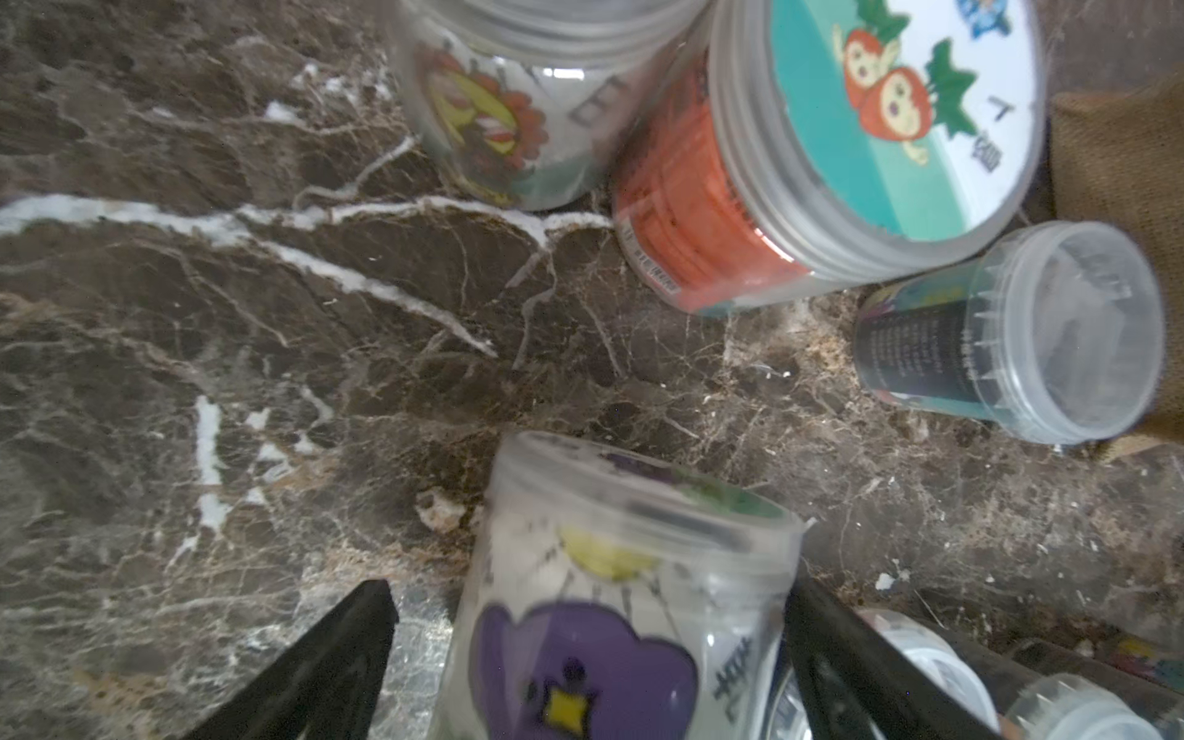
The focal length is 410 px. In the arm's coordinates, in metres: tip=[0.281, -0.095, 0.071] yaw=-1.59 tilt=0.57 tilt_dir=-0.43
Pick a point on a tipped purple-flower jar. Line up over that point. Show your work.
Tipped purple-flower jar: pixel (609, 609)
Spot straight below the gripper: (587, 603)
Error right in the picture ~ -0.002 m
Error up in the picture ~ 0.010 m
Picture right, in the arm's axes = (cos(yaw), sin(yaw)) = (cos(-1.59), sin(-1.59)) = (-0.019, -1.000)
Picture up, in the arm's axes = (-sin(yaw), cos(yaw)) = (1.000, -0.019)
Move = error right * picture right + error up * picture up = -0.002 * (-0.019, -1.000) + 0.010 * (1.000, -0.019) = (0.010, 0.002) m
Goal = tip + move = (0.281, -0.095) + (0.010, 0.002) = (0.291, -0.093) m
Length of the move = sqrt(0.010**2 + 0.002**2) = 0.010 m
Lined up before moving (within 0.02 m)? 0.010 < 0.02, so yes
